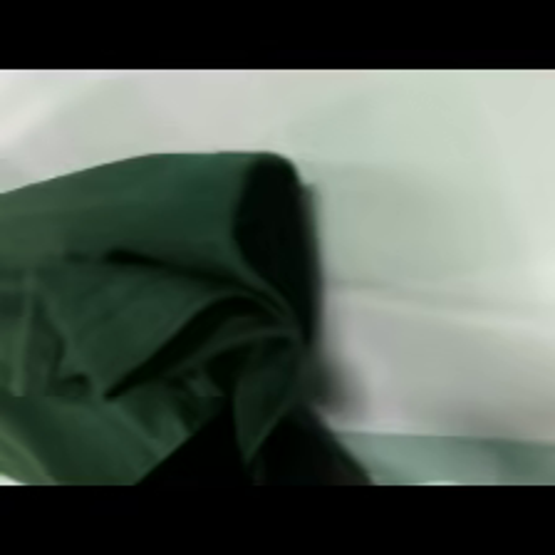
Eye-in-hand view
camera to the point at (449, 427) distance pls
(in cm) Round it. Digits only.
17
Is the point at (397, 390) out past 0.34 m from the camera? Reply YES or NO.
NO
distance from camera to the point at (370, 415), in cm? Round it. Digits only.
18
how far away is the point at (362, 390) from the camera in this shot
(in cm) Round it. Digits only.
18
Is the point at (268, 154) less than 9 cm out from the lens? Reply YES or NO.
NO
